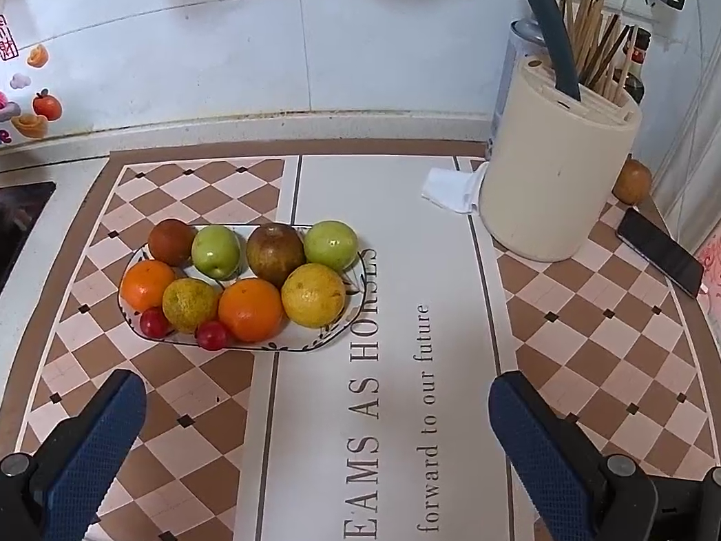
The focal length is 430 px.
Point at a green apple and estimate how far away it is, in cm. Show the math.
Pixel: (217, 253)
Edges: (193, 244), (240, 259)
Size in the image = sqrt((240 - 193)**2 + (259 - 244)**2) = 49 px
Actual size ~ 5.5 cm
Distance = focal length * actual size / size in the image = 430 * 5.5 / 49 = 48.3 cm
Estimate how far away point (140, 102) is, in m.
0.59
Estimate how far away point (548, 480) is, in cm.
7.5
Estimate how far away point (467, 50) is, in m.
0.50
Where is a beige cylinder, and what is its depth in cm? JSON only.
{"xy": [558, 156], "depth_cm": 36.1}
